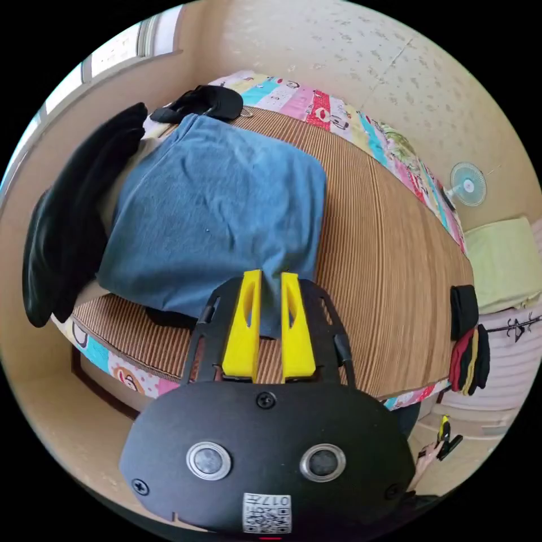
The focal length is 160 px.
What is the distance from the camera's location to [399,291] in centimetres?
38.8

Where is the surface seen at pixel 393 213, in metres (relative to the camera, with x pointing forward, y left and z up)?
(0.462, -0.445, 0.234)

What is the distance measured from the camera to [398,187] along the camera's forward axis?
0.527 metres

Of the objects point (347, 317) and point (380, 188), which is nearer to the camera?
point (347, 317)

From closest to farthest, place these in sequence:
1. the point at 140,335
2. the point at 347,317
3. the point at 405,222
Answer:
the point at 140,335
the point at 347,317
the point at 405,222

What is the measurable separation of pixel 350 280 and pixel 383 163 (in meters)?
0.696

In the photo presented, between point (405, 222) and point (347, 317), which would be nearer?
point (347, 317)

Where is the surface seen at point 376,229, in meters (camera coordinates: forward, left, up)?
(0.415, -0.314, 0.145)

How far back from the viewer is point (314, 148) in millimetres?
433

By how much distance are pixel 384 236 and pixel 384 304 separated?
8.35 inches

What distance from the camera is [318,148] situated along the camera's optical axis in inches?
17.28

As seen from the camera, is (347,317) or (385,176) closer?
(347,317)

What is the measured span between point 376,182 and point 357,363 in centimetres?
63.7

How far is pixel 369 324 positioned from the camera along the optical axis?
343 mm

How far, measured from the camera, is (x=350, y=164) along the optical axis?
1.509 feet

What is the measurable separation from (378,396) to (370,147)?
3.399 ft

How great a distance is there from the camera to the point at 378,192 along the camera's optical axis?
18.36 inches

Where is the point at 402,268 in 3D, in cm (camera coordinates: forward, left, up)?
(40.9, -40.9, 2.7)

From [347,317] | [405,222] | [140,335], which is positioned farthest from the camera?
[405,222]

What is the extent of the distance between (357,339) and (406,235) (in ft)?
1.429

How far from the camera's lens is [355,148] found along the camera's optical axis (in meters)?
0.506

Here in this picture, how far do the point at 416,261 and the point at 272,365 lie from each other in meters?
0.598

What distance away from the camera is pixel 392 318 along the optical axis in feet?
1.198
